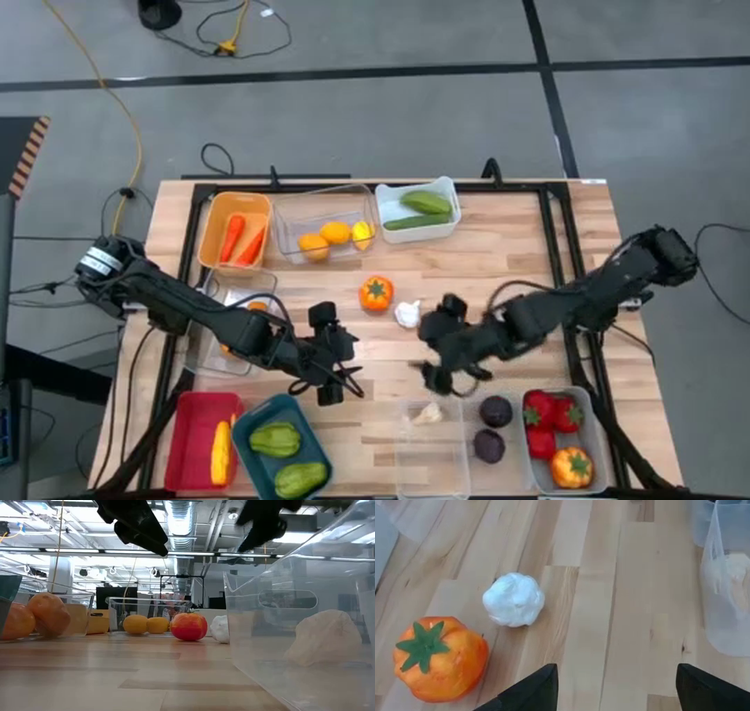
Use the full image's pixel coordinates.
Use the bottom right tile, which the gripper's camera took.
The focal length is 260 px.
TCP lateral offset to the garlic seen at [513, 600] = Left by 3.5 inches.
lateral correction for the fruit seen at [439, 657] = Left by 5.4 inches.
